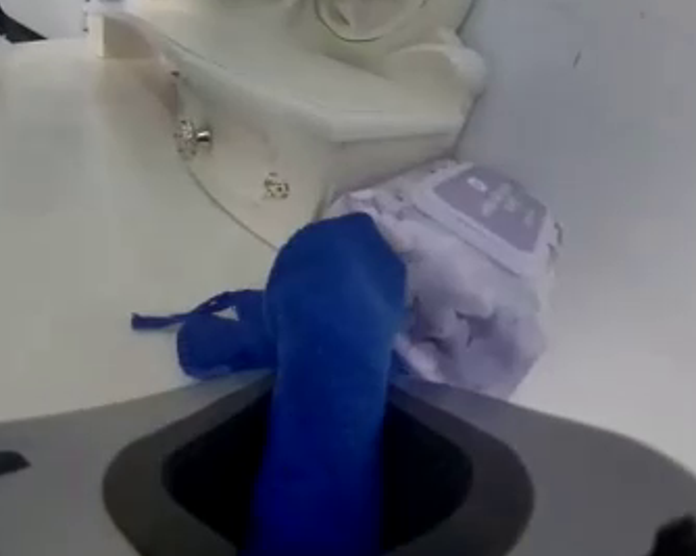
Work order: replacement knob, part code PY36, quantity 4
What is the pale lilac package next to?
It is next to the cream furniture piece with the ornate knobs.
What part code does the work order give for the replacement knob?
PY36
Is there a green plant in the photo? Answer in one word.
No
From this vantage point, how far off is the pale wipes pack at (476, 246)?
Approximately 0.116 m
Depth of point (67, 348) from the viewer?
Approximately 0.103 m
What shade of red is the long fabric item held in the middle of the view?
It's blue, not red.
